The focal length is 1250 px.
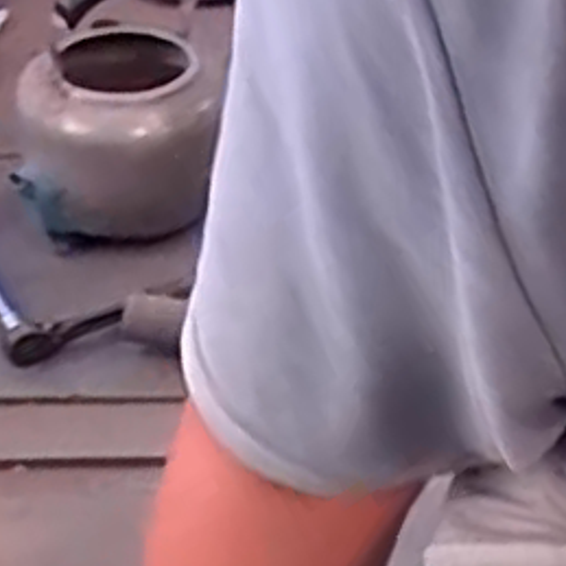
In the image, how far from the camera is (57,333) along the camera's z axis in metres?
1.171

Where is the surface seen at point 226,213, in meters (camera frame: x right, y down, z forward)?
(-0.016, -0.020, 0.357)

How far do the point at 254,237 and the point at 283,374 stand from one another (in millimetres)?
46

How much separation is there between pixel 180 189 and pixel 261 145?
0.924m

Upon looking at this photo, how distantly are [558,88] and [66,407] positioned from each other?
0.942m

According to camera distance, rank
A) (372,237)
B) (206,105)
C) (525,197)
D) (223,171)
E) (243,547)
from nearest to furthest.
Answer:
(525,197)
(372,237)
(223,171)
(243,547)
(206,105)

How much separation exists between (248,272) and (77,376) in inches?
32.60

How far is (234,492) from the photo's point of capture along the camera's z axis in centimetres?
45.4

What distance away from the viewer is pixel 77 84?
1.213 metres

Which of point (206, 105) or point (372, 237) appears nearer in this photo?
point (372, 237)

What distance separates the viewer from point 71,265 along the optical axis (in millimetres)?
1289

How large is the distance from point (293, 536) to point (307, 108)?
203 mm

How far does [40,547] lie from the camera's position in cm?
101.6

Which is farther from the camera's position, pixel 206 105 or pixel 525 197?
pixel 206 105

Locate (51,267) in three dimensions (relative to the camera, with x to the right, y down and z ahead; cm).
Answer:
(-24.0, -1.6, 129.0)

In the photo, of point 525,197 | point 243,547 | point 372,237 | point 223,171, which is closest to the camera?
point 525,197

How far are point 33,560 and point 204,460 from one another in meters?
0.599

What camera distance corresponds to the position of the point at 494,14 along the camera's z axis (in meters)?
0.231

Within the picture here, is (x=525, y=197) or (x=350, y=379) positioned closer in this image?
(x=525, y=197)

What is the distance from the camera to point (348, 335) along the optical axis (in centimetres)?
35.1

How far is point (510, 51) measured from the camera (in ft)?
0.765

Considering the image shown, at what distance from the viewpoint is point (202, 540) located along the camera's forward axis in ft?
1.533

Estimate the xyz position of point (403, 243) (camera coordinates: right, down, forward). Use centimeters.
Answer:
(2.9, -0.9, 30.7)
